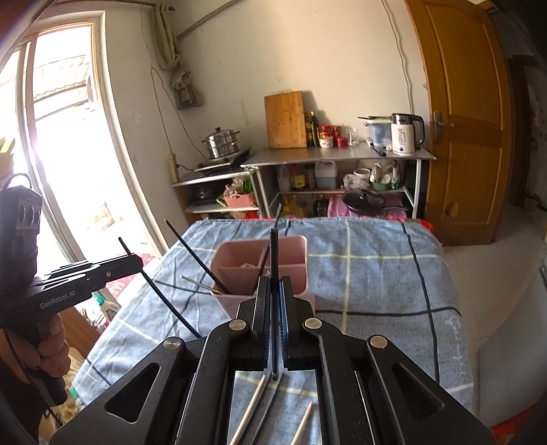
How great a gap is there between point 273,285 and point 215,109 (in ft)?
6.198

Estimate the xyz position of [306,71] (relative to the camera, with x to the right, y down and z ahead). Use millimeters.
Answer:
(258, -1176, 1221)

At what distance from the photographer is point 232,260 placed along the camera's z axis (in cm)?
36.7

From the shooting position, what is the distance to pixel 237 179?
1464mm

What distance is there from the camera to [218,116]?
1614 millimetres

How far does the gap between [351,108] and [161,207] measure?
1625mm

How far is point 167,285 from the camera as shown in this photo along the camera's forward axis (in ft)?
1.623

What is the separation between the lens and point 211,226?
715 millimetres

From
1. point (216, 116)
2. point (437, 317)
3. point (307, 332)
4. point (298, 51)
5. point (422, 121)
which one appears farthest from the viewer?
point (216, 116)

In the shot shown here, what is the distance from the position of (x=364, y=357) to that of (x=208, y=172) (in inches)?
60.72

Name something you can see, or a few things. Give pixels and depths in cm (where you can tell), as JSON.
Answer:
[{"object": "cloth", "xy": [376, 274], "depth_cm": 39.3}, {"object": "pink divided utensil holder", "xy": [294, 250], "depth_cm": 34.0}, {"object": "window", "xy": [68, 137]}]

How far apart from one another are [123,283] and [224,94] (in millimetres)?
1903

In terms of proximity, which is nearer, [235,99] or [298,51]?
[298,51]

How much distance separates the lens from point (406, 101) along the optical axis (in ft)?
3.582

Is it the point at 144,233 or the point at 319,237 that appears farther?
the point at 144,233

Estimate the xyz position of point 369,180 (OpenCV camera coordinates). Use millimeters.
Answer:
(726, -368, 1429)

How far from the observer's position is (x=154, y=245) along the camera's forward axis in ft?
5.085

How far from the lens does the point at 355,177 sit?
4.676 feet
